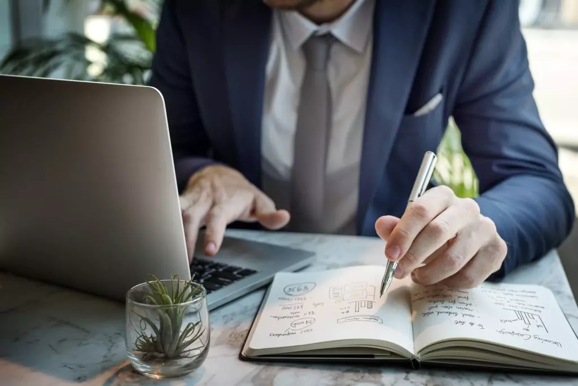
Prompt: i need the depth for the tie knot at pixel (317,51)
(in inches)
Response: 49.4 inches.

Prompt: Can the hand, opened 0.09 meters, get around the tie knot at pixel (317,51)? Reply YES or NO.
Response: YES.

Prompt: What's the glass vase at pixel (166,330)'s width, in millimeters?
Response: 66 millimeters.

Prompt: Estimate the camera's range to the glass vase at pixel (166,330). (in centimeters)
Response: 75.0 centimeters.

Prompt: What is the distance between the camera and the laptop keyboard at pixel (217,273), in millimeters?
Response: 940 millimeters.

